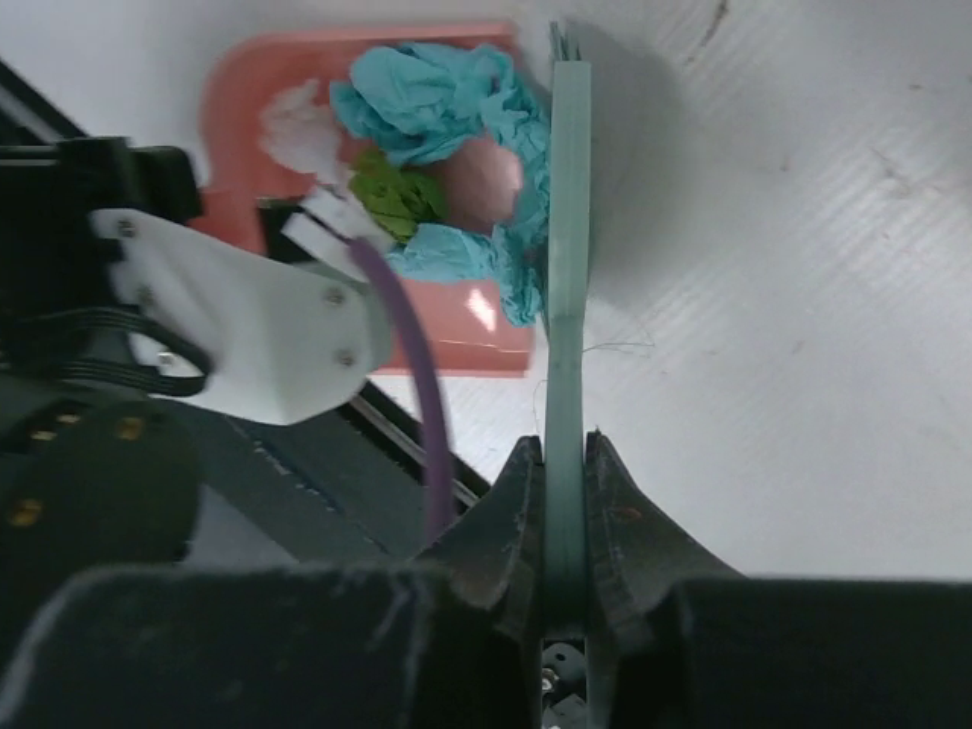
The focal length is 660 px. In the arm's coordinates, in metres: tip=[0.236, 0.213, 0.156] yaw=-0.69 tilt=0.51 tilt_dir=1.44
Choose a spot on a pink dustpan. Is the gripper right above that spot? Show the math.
Pink dustpan: at (271, 64)
Going straight down, the gripper lands at: (668, 268)
Offset right in the picture: about -0.175 m
Offset up in the picture: about 0.077 m
Picture right, in the arm's axes = (cos(yaw), sin(yaw)) = (cos(-0.69), sin(-0.69)) = (0.771, -0.637)
Picture up, in the arm's axes = (-sin(yaw), cos(yaw)) = (0.637, 0.771)
Move = offset right * picture right + offset up * picture up = -0.175 * (0.771, -0.637) + 0.077 * (0.637, 0.771) = (-0.086, 0.171) m
New position = tip + move = (0.236, 0.213) + (-0.086, 0.171) = (0.150, 0.384) m
Length of the move = sqrt((-0.086)^2 + 0.171^2) = 0.191 m
Lined up (within 0.02 m)? 0.191 >= 0.02, so no
